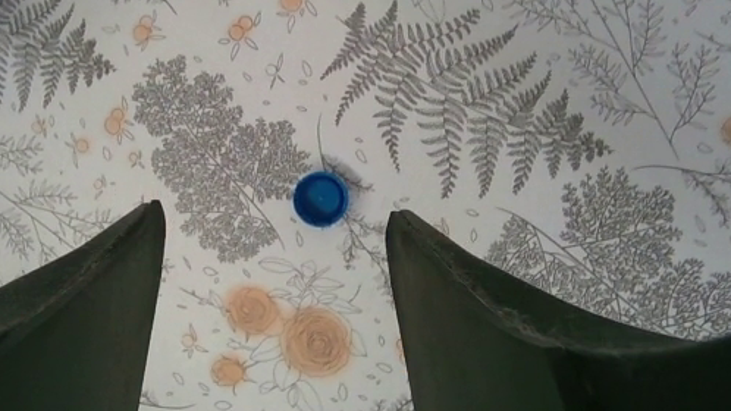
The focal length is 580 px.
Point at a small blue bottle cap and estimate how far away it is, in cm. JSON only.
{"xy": [319, 198], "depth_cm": 32.9}
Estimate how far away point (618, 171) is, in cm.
30.2
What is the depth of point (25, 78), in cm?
37.3
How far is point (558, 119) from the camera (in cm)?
30.9
